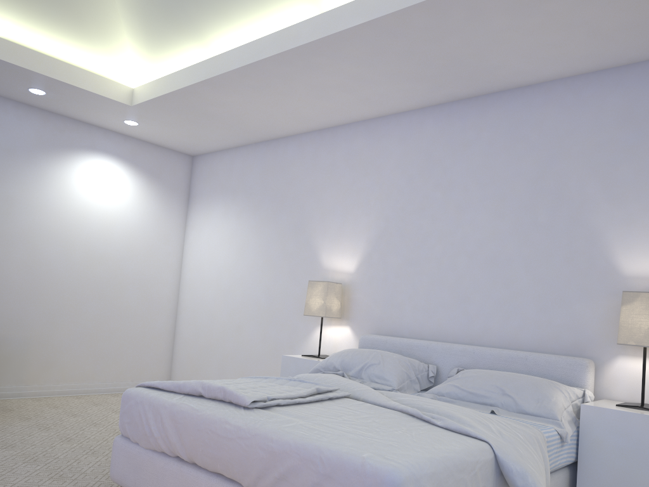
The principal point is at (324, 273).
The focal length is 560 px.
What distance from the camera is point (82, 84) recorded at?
4314 millimetres

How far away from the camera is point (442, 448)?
1.96 meters

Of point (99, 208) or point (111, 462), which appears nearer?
point (111, 462)

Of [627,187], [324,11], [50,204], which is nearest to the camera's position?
[627,187]

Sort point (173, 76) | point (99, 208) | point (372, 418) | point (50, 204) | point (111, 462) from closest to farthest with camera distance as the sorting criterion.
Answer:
point (372, 418)
point (111, 462)
point (173, 76)
point (50, 204)
point (99, 208)

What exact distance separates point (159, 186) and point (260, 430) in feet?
14.0

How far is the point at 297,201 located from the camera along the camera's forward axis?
4.90 metres

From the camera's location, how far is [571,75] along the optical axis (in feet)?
11.2

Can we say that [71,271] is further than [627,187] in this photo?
Yes

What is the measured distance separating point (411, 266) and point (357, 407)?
171 cm

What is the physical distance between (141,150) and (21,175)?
1.18 metres

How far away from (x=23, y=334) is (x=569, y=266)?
4334mm

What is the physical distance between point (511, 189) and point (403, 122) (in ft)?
3.48

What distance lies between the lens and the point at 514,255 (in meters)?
3.53

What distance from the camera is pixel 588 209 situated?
10.7 ft

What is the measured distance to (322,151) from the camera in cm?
476

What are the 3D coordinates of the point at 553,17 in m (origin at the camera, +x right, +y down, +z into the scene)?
(1.14, -1.27, 2.79)

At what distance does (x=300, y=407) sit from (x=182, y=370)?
3599 mm

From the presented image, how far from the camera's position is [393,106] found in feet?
13.6

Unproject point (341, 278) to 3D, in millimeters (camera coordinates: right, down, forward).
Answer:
(139, 40, 4467)

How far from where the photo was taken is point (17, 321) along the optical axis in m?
4.77

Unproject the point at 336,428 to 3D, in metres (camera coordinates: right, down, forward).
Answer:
(0.05, 0.58, 2.09)

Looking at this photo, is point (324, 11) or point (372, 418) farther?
point (324, 11)
